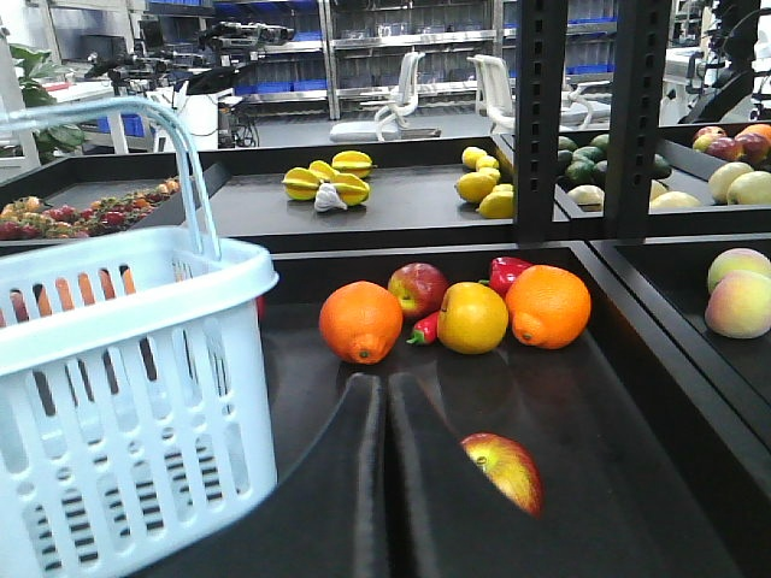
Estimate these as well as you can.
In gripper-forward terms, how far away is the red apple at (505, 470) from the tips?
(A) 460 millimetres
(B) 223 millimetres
B
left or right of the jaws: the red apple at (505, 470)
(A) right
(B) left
A
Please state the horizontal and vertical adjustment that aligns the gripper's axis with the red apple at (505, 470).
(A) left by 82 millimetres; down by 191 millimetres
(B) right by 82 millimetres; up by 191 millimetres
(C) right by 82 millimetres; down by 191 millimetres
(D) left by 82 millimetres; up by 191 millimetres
C
